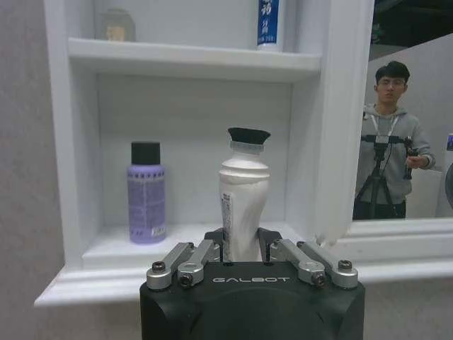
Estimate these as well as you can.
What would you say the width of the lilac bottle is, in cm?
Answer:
4.3 centimeters
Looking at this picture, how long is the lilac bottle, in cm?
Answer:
11.9 centimeters
